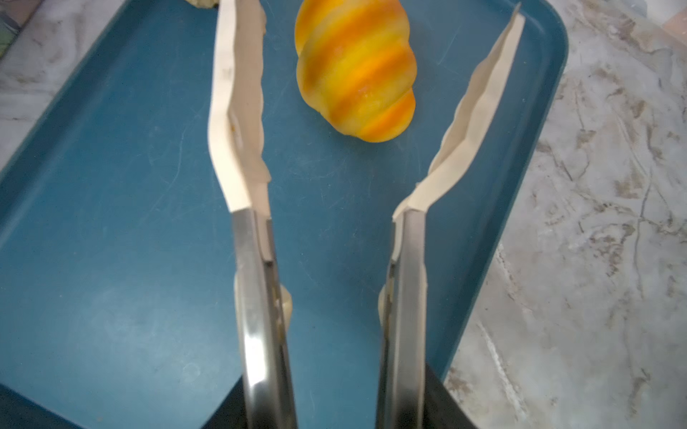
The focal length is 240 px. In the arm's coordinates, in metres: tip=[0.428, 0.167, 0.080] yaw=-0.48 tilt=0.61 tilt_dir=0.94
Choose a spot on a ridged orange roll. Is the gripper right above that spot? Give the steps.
Ridged orange roll: pixel (356, 72)
Going straight down, the gripper lands at: (326, 312)
Gap right in the image ≈ 0.012 m
Gap up in the image ≈ 0.116 m
Image right, in the arm's axes = (cos(yaw), sin(yaw)) = (cos(-0.48), sin(-0.48)) = (0.887, -0.462)
Image up, in the arm's axes = (-sin(yaw), cos(yaw)) = (0.462, 0.887)
Move = gap right · image right + gap up · image up = 0.012 · (0.887, -0.462) + 0.116 · (0.462, 0.887) = (0.064, 0.097) m
Target = tip + move = (0.428, 0.167) + (0.064, 0.097) = (0.492, 0.264) m
Length of the move = √(0.064² + 0.097²) = 0.116 m
Lined up (within 0.02 m)? 0.116 ≥ 0.02, so no
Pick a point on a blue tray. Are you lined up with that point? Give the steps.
Blue tray: pixel (120, 343)
Going straight down, the gripper lands at: (326, 312)
Gap right in the image ≈ -0.117 m
Gap up in the image ≈ -0.012 m
Image right, in the arm's axes = (cos(yaw), sin(yaw)) = (cos(-0.48), sin(-0.48)) = (0.887, -0.462)
Image up, in the arm's axes = (-sin(yaw), cos(yaw)) = (0.462, 0.887)
Move = gap right · image right + gap up · image up = -0.117 · (0.887, -0.462) + (-0.012) · (0.462, 0.887) = (-0.109, 0.043) m
Target = tip + move = (0.428, 0.167) + (-0.109, 0.043) = (0.319, 0.210) m
Length of the move = √((-0.109)² + 0.043²) = 0.117 m
Lined up (within 0.02 m)? 0.117 ≥ 0.02, so no
